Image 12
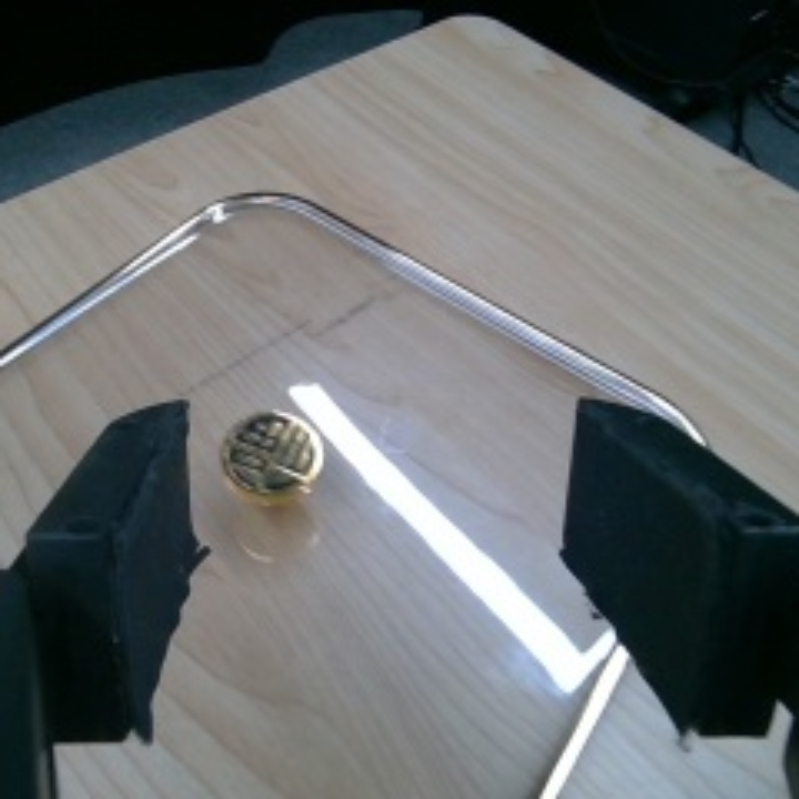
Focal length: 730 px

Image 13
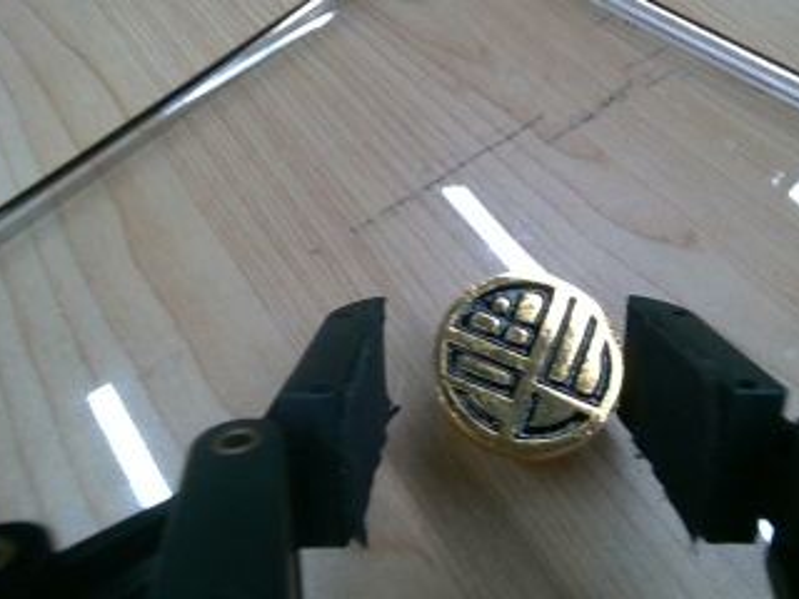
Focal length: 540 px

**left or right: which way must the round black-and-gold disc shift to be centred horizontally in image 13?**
left

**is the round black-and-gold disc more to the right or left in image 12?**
left

